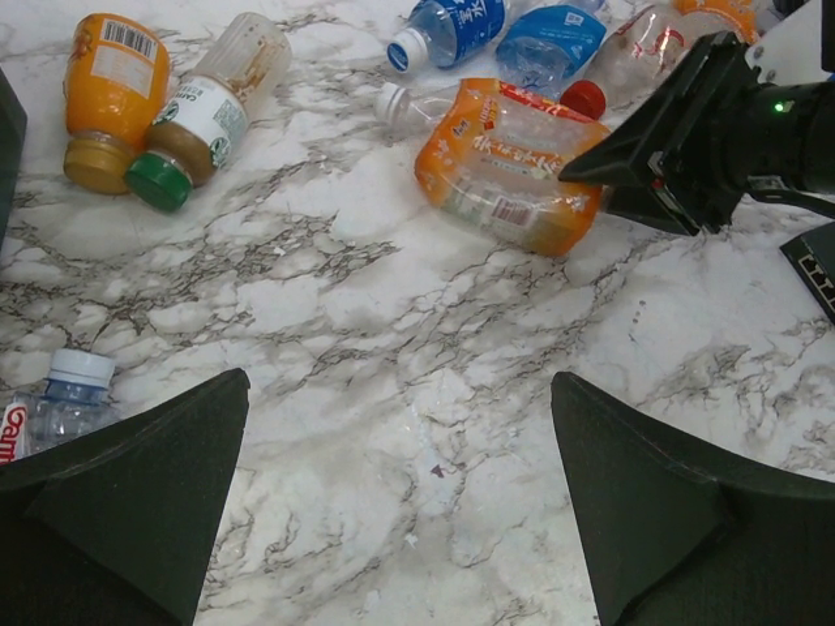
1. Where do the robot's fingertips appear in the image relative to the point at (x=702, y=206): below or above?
Below
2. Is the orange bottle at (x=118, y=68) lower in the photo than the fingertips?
No
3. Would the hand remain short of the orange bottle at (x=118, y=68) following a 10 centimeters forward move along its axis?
Yes
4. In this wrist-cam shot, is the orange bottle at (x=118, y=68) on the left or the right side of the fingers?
Left
